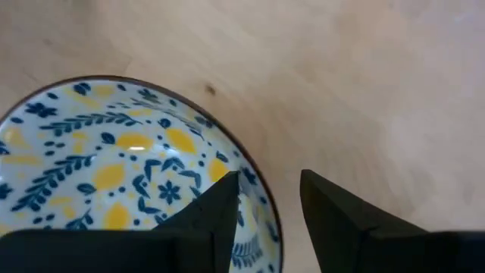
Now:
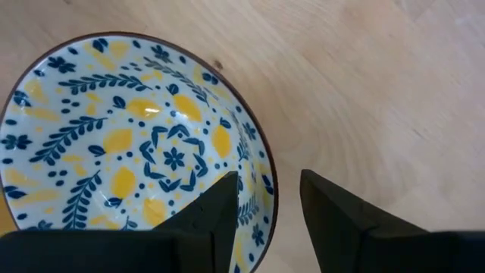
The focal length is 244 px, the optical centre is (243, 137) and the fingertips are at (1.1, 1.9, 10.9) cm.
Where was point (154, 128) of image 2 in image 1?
[146, 161]
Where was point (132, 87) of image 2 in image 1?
[120, 123]
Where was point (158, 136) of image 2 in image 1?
[151, 170]
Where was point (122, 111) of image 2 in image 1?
[112, 147]
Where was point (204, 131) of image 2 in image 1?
[200, 163]
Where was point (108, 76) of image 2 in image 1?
[94, 115]
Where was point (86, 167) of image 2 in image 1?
[76, 208]
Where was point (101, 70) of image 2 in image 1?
[86, 110]
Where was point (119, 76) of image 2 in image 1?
[106, 114]
